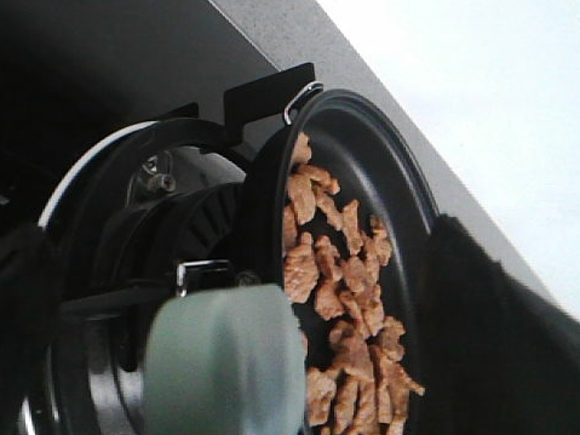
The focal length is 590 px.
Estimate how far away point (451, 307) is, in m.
0.096
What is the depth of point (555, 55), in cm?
48.0
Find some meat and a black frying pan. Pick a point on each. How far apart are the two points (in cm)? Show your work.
Meat: at (299, 272), depth ≈ 21.0 cm
Black frying pan: at (356, 142), depth ≈ 27.0 cm
Offset in the image plane ≈ 5.5 cm
Depth offset = 27.0 - 21.0 = 6.0 cm
Distance = sqrt(offset in the image plane^2 + depth offset^2) = sqrt(5.5^2 + 6.0^2) = 8.1 cm
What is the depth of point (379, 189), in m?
0.288
